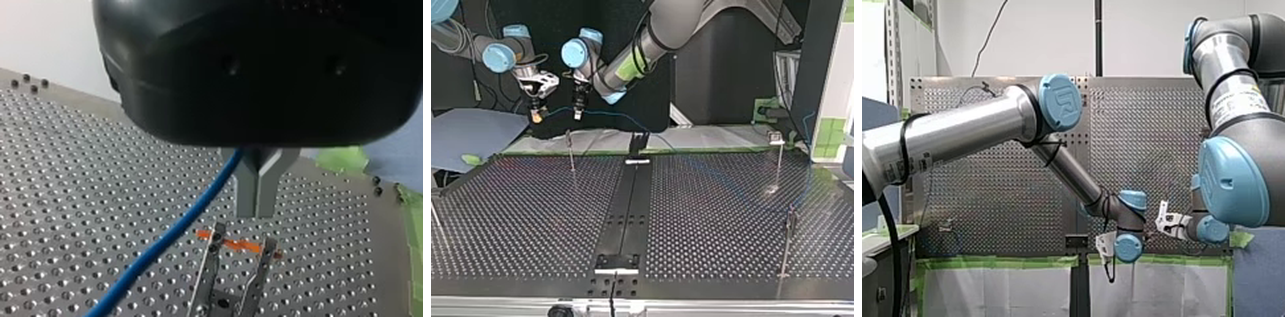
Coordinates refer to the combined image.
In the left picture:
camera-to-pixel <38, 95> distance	69 cm
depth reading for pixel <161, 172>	57 cm
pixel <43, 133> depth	60 cm
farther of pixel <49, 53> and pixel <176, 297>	Pixel <49, 53>
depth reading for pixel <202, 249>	46 cm
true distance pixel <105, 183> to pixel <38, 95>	24 cm
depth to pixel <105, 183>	53 cm
